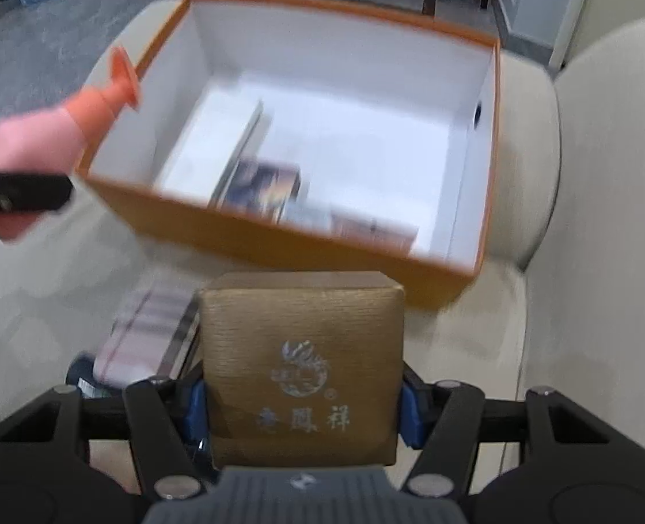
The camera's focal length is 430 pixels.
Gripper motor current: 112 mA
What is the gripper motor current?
The gripper motor current is 112 mA.
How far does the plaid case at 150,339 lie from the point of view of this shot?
about 10.6 inches
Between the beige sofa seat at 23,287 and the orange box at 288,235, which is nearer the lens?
the orange box
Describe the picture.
A black gripper holds a small box with a silver emblem in front of an open container with a few items inside, on pale upholstered seating.
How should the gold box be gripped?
Gently, by its opposite sides
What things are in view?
Open box, gold-brown box, plaid item, gripper, sofa
